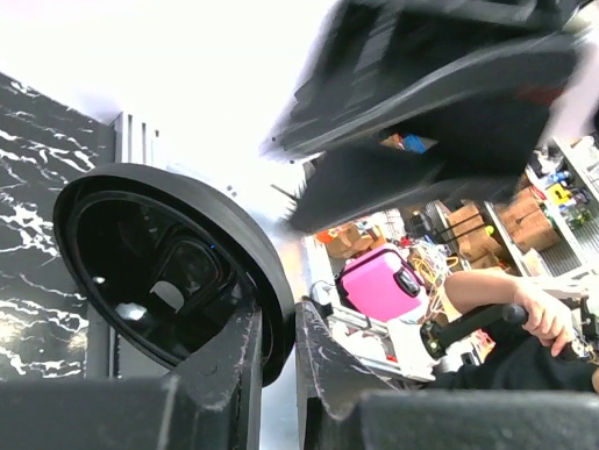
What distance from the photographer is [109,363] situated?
56.4cm

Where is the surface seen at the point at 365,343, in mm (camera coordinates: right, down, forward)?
(160, 287, 1088)

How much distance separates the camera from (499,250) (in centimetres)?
376.3

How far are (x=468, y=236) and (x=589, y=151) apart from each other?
3.647ft

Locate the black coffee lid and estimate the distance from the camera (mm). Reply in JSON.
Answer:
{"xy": [164, 268], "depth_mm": 163}

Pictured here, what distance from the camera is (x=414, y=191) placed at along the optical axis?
22.1 cm

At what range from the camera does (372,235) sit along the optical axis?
3.112m

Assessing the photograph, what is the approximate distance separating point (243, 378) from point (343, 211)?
5.50 inches

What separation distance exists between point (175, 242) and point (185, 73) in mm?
740

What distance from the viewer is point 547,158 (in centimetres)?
383.6

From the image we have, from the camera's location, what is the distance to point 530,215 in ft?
12.092

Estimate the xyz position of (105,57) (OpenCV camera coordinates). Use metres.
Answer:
(-0.323, -0.278, 0.756)

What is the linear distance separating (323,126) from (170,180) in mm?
65

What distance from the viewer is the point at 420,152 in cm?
23.3

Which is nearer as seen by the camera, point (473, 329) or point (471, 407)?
point (471, 407)

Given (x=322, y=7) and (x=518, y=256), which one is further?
(x=518, y=256)

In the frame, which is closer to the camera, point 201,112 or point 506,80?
point 506,80

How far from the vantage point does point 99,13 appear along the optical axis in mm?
695
